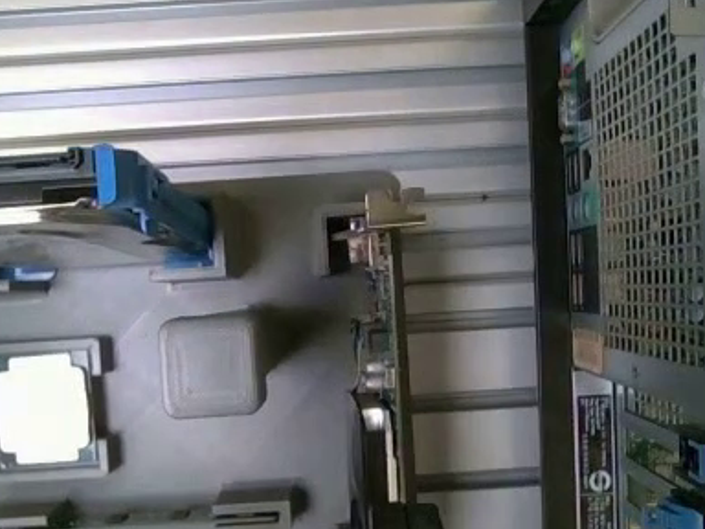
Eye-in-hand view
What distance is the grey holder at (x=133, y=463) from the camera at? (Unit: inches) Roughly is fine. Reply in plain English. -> The camera sees the grey holder at (x=133, y=463) at a depth of 14 in.
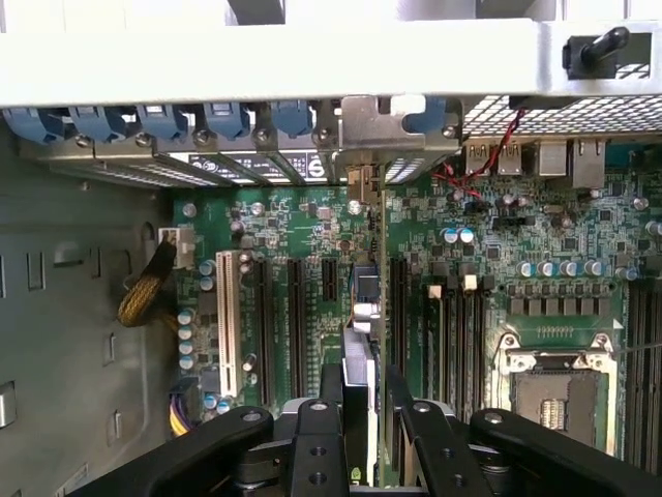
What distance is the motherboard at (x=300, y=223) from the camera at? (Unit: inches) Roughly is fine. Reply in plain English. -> The camera sees the motherboard at (x=300, y=223) at a depth of 10 in.
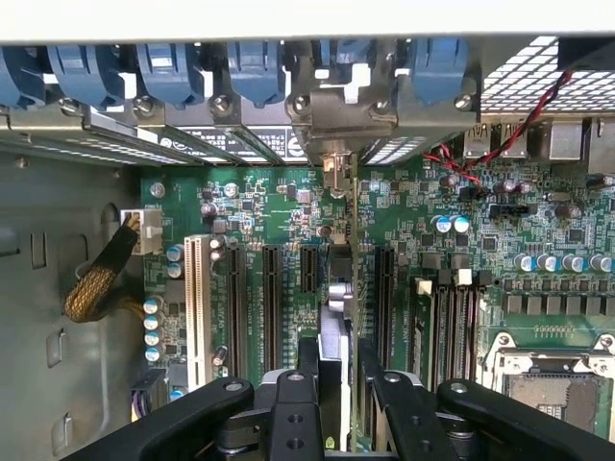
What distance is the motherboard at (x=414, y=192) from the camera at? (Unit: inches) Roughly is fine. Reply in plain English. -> The camera sees the motherboard at (x=414, y=192) at a depth of 8 in.
